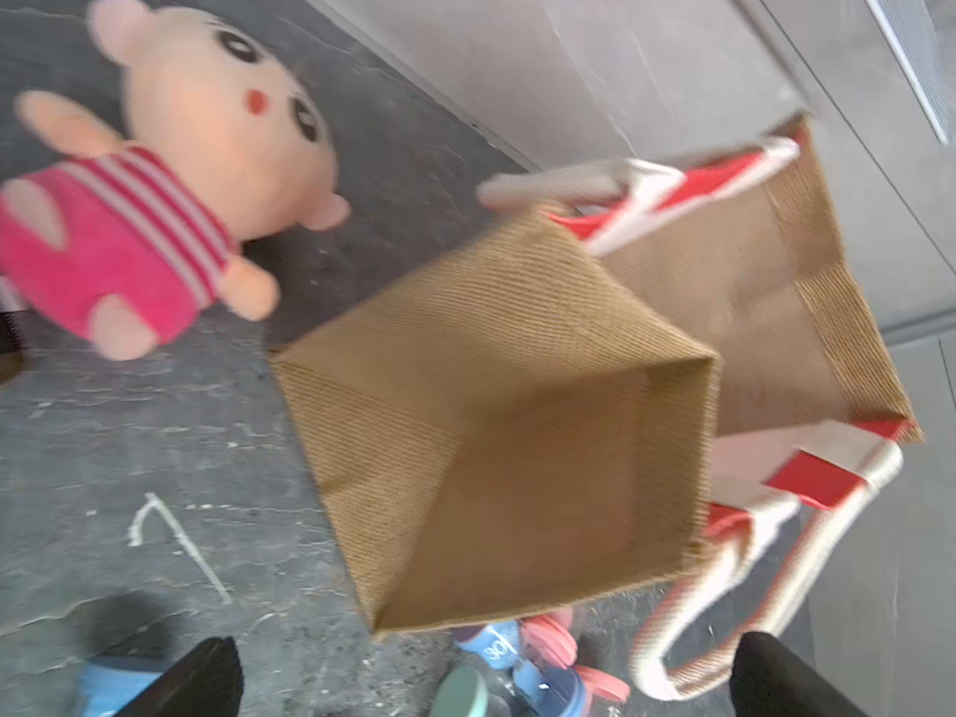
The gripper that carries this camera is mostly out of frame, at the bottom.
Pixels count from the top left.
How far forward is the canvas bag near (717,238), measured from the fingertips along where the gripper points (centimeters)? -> About 27.2 centimeters.
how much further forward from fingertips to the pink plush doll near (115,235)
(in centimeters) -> About 17.1 centimeters along the axis.
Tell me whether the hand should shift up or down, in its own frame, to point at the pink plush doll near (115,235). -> It's up in the gripper's frame.
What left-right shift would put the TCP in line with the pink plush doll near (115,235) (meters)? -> Best guess: 0.167 meters to the left.
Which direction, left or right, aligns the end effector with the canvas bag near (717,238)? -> Right, I think.
